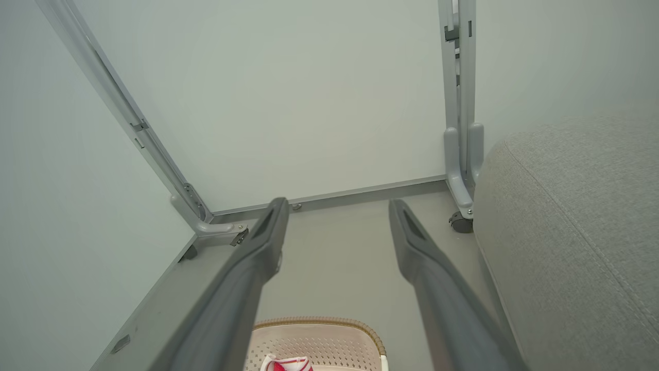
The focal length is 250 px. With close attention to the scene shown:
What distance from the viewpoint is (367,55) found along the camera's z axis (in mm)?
660

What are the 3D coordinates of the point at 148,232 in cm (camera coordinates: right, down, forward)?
(-56.0, 14.9, 77.2)

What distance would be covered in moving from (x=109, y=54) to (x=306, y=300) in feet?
3.083

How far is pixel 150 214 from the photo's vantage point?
78.7cm

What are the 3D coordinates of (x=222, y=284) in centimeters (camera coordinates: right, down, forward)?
(-2.9, 2.8, 6.9)

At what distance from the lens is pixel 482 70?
2.089ft

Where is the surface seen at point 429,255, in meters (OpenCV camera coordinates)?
(0.032, 0.022, 0.079)

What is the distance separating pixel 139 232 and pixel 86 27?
0.618 meters

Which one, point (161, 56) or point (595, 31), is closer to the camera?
point (595, 31)

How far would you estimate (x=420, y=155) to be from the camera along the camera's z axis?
0.792 meters

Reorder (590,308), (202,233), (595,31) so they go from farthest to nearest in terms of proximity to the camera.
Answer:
(202,233), (595,31), (590,308)

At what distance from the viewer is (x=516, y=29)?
22.71 inches

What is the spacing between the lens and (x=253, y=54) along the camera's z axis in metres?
0.696

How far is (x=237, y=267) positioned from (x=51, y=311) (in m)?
0.785

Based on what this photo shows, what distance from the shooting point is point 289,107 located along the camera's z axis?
76.6 cm

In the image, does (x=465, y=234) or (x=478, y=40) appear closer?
(x=478, y=40)

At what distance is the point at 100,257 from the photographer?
0.637 m

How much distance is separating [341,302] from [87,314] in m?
0.625

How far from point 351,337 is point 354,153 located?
0.530 meters

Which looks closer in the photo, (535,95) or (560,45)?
(560,45)

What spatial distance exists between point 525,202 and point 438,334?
363 millimetres

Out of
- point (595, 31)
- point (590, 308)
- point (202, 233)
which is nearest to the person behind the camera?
point (590, 308)

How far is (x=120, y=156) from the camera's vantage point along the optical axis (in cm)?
72.3
